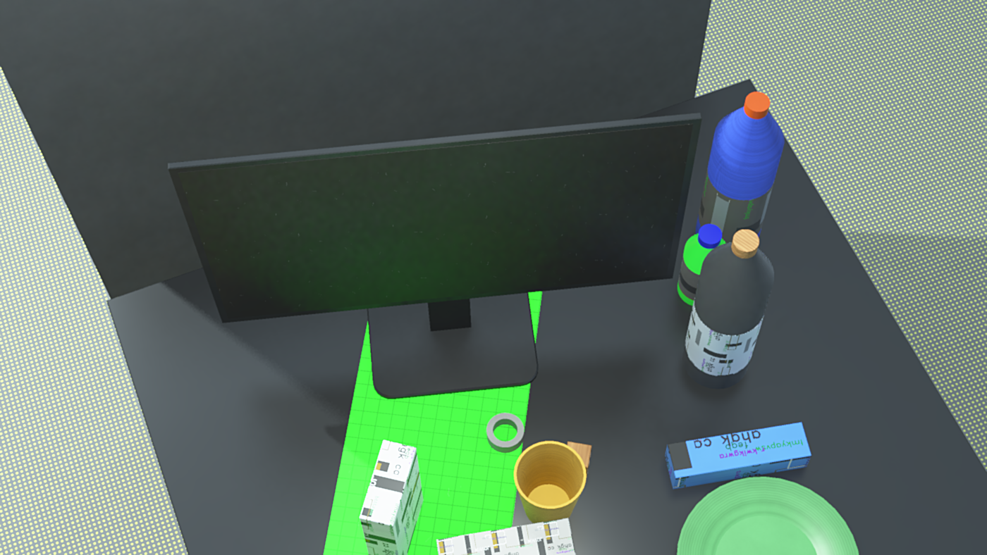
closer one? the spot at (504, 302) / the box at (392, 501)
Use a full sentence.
Of the two, the spot at (504, 302) and the box at (392, 501), the one nearest the camera is the box at (392, 501).

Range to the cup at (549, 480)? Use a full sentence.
In this image, the depth of the cup at (549, 480) is roughly 2.0 m.

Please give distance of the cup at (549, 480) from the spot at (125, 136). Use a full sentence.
The direct distance between the cup at (549, 480) and the spot at (125, 136) works out to 0.7 m.

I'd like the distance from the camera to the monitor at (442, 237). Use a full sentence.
Measured from the camera, the monitor at (442, 237) is 1.9 m away.

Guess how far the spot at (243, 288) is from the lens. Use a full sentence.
Relative to the camera, the spot at (243, 288) sits at a depth of 1.9 m.

